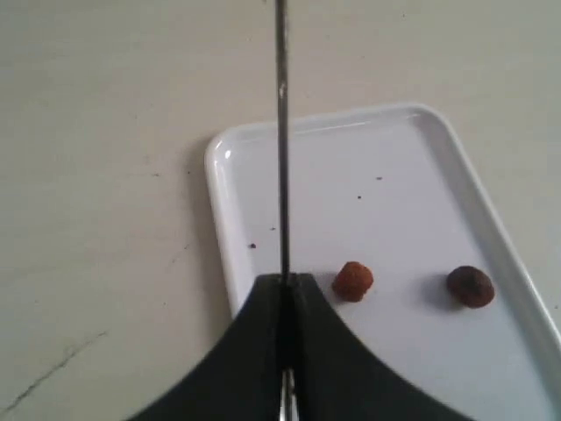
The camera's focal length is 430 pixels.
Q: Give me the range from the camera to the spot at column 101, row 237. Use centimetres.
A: Approximately 28.4 cm.
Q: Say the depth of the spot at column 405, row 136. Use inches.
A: I'd estimate 13.5 in.
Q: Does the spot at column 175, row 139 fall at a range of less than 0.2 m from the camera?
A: No
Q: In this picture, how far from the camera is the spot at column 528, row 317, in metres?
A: The camera is 0.282 m from the spot at column 528, row 317.
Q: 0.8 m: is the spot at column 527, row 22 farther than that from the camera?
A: No
